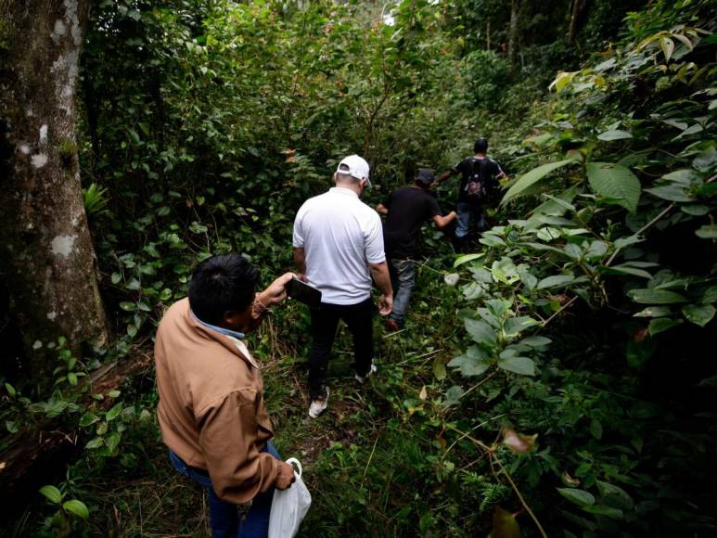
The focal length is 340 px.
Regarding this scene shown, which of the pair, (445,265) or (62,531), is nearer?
(62,531)

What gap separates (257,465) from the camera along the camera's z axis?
135 cm

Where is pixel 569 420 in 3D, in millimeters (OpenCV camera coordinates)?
(1059, 760, 1684)

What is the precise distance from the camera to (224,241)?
382cm

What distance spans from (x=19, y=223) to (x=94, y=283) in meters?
0.62

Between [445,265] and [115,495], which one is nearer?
[115,495]

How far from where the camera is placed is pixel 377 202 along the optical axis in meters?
4.93

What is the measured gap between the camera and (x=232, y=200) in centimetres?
400

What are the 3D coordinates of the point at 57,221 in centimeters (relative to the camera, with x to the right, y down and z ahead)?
(-211, -34, 236)

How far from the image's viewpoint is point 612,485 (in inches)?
52.1

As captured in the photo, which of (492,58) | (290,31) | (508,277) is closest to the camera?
(508,277)

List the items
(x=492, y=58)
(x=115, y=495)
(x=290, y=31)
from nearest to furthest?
(x=115, y=495)
(x=290, y=31)
(x=492, y=58)

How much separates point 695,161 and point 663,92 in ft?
3.59

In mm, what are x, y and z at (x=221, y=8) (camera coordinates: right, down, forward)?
(-1571, -2977, 3846)

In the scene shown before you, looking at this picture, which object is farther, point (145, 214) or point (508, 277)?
point (145, 214)

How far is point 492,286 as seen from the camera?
84.4 inches

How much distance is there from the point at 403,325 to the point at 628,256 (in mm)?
2561

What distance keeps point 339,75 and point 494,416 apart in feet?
14.9

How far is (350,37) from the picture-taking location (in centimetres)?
413

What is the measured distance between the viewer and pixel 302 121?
15.0ft

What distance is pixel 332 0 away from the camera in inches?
160

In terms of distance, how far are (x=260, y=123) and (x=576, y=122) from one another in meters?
3.57

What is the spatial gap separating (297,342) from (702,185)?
316cm
